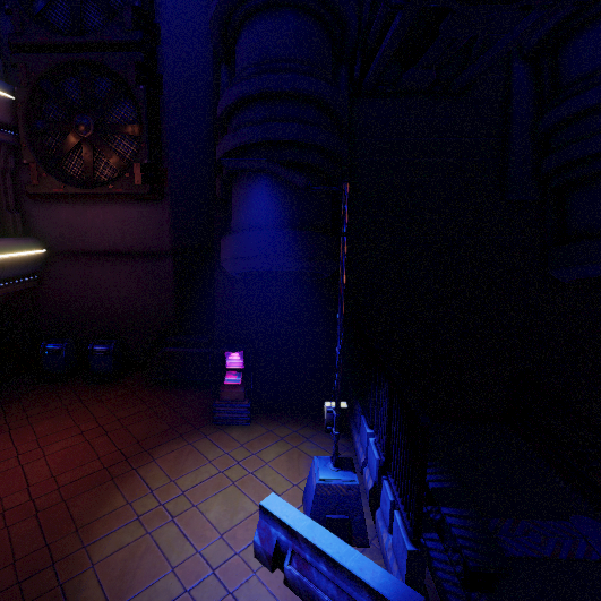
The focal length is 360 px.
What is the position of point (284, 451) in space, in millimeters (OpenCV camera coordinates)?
(-405, 3466, 8526)

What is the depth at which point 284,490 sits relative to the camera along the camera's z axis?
7.32 m

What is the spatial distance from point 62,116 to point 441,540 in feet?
47.3

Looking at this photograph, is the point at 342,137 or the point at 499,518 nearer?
the point at 499,518

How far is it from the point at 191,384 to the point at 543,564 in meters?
9.22

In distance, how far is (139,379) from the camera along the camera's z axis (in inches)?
466

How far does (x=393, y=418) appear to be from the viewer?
6114 mm

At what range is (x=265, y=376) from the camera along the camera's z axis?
33.6ft

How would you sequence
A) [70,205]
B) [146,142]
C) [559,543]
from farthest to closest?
[70,205] → [146,142] → [559,543]

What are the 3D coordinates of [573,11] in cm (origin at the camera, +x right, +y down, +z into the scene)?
(563, -601, 767)

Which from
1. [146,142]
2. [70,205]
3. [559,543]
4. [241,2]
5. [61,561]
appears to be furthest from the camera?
[70,205]

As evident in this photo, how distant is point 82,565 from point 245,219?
6.35 m

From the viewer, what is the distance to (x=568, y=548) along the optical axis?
6.51 metres

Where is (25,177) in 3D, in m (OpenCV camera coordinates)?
(-9.26, -4.14, 11.39)

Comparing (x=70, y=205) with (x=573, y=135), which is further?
(x=70, y=205)

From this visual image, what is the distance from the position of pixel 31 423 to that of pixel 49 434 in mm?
878

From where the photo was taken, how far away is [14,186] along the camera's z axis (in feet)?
37.2

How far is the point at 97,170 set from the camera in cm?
1097

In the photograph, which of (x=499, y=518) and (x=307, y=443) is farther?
(x=307, y=443)

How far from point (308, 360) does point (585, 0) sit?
8.65 meters

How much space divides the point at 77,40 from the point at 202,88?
12.4ft

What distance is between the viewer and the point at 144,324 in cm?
1260

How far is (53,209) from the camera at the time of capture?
1164cm
